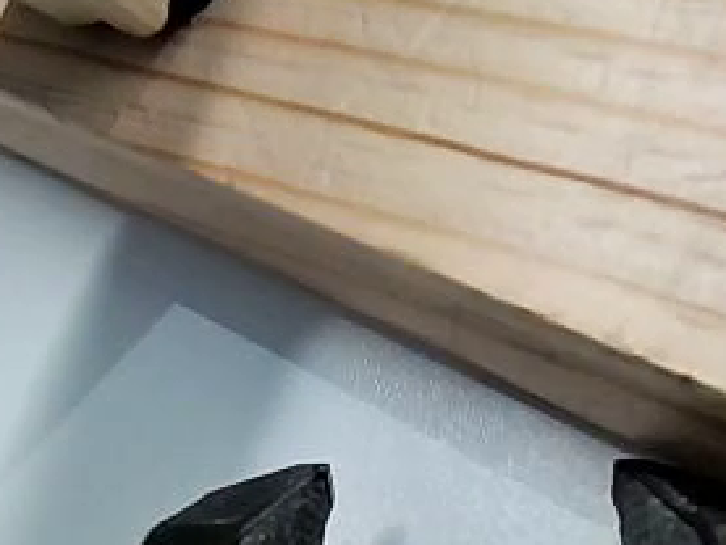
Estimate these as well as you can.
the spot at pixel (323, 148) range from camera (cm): 11
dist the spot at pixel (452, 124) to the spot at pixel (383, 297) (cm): 3
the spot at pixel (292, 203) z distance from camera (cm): 11
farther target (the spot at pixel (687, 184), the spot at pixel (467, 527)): spot at pixel (467, 527)
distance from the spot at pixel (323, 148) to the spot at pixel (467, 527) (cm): 5
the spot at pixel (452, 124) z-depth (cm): 10
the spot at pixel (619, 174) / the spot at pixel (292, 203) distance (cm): 4
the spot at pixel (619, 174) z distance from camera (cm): 9
